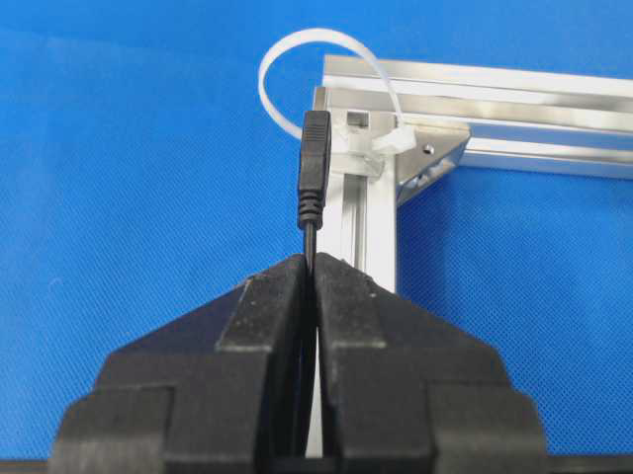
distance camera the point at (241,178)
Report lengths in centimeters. 25.9
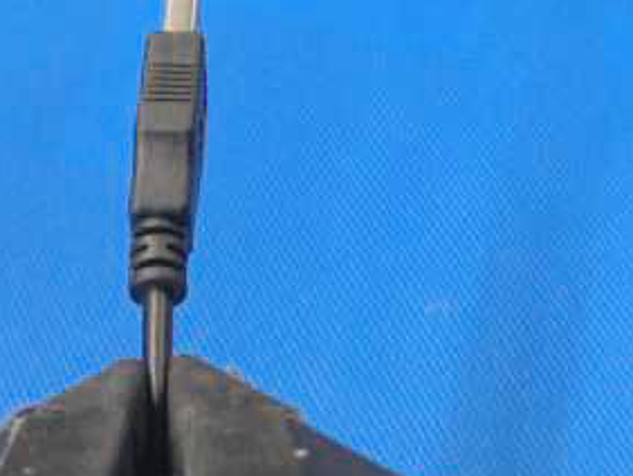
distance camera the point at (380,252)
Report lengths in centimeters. 27.3
